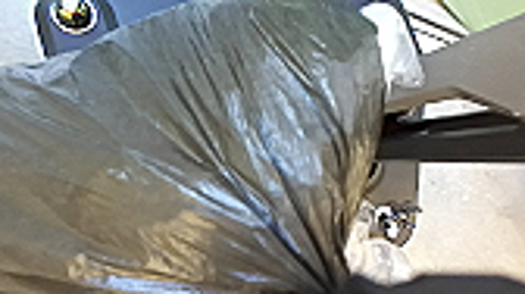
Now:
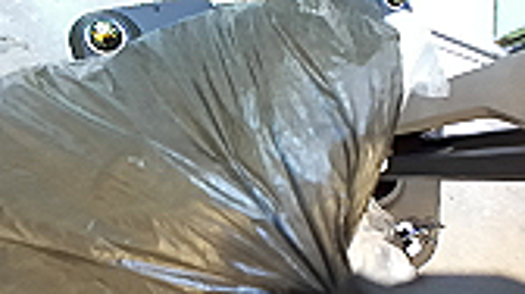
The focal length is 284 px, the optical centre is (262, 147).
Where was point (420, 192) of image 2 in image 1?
[399, 176]
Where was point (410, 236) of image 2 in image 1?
[388, 220]
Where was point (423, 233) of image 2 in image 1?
[401, 217]
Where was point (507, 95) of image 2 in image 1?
[472, 72]
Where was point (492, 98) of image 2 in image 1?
[457, 75]
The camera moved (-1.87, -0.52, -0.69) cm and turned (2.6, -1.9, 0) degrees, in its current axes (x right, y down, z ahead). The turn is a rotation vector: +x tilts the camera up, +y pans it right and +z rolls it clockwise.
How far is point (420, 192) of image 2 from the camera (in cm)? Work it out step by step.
Match in image 1: (399, 176)
Lens distortion: small
Corrected for the turn = (399, 176) rotated by (-2.6, 1.9, 0) degrees = (412, 190)
Shift in x = 412 - 420 = -8 px, too small to triangulate
Estimated depth ≈ 52.6 cm
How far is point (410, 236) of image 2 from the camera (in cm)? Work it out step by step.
Match in image 1: (388, 220)
Lens distortion: small
Corrected for the turn = (388, 220) rotated by (-2.6, 1.9, 0) degrees = (401, 235)
Shift in x = 401 - 410 = -9 px, too small to triangulate
Estimated depth ≈ 49.7 cm
